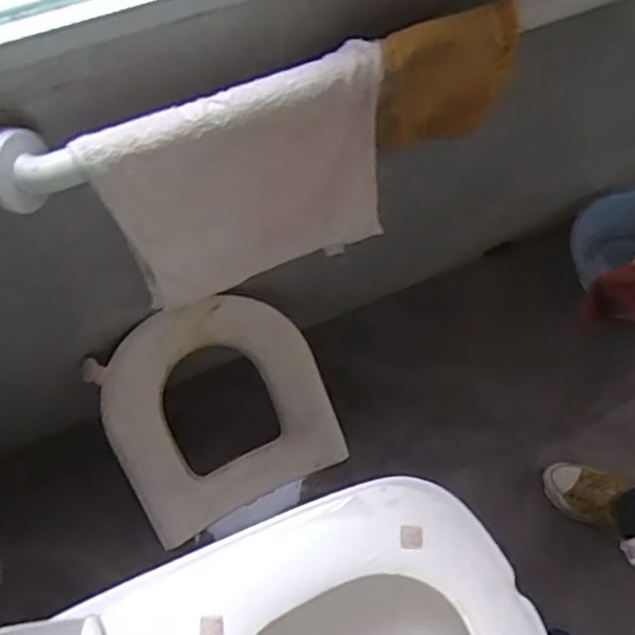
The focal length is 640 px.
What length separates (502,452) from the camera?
1356 millimetres

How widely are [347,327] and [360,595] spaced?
61.1 centimetres

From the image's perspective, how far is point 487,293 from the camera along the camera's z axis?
1.478 metres

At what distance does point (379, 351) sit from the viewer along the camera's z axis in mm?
1397

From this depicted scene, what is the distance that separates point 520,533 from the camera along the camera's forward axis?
126.5 cm

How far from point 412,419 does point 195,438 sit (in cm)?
46.2

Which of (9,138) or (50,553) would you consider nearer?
(9,138)

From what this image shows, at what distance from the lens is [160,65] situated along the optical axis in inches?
26.32

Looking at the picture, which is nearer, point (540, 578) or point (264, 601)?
point (264, 601)

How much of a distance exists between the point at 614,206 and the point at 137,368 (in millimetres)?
1143

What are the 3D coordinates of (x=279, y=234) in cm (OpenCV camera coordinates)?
(-5.2, -11.3, 87.1)

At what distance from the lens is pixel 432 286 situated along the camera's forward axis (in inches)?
57.50

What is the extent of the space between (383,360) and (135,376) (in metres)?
0.549

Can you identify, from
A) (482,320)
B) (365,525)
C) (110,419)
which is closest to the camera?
(365,525)

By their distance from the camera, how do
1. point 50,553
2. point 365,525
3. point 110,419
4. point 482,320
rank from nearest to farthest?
point 365,525 < point 110,419 < point 50,553 < point 482,320

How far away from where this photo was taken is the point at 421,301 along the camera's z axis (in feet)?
4.759

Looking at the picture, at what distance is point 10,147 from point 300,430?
0.793 meters

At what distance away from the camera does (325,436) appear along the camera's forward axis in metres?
1.266

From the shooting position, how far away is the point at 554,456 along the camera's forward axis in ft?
4.473

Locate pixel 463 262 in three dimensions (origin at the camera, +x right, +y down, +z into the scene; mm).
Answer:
(339, -128, 1471)

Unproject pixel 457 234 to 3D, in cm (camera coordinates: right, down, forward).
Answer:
(29.8, -17.6, 135.5)

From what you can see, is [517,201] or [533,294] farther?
[533,294]

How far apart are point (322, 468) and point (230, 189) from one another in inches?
27.80
